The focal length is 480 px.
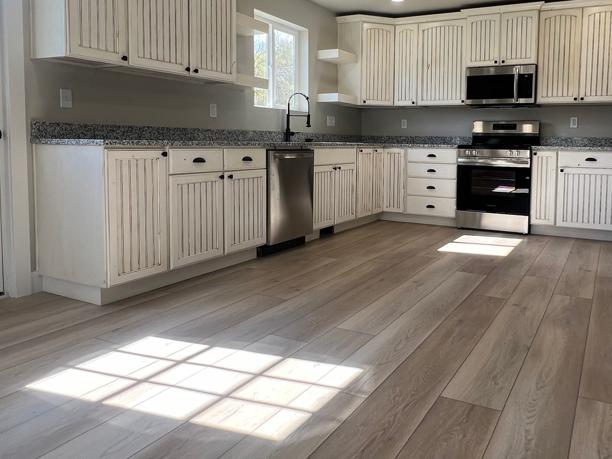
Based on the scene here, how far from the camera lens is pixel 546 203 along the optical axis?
440cm

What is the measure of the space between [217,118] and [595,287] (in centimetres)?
309

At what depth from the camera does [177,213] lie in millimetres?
3109

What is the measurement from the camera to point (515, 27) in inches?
174

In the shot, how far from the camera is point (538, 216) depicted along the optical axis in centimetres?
448

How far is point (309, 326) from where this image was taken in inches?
94.2

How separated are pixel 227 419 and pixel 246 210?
2.09 metres

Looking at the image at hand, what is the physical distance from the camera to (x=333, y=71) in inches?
211

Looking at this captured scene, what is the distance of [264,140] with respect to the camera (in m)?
4.45

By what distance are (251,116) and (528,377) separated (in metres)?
3.35

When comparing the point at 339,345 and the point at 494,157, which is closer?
the point at 339,345

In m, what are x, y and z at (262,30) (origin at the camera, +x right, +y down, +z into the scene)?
(-0.35, -1.73, 4.07)

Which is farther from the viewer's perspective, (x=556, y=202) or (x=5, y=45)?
(x=556, y=202)

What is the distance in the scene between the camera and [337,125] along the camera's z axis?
18.0 feet

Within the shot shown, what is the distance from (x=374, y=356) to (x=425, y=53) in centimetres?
404

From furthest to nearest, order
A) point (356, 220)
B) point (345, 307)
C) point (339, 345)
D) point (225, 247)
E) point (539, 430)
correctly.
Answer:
point (356, 220), point (225, 247), point (345, 307), point (339, 345), point (539, 430)

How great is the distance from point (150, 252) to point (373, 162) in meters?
2.88

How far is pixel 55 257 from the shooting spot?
3000 millimetres

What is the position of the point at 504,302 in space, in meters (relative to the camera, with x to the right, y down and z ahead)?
(1.14, 0.40, 2.62)

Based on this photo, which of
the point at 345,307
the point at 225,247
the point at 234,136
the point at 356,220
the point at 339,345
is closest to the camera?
the point at 339,345

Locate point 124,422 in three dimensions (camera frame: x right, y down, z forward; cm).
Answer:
(-54, 58, 170)

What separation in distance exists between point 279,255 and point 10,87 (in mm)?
2021

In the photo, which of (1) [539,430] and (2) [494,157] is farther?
(2) [494,157]
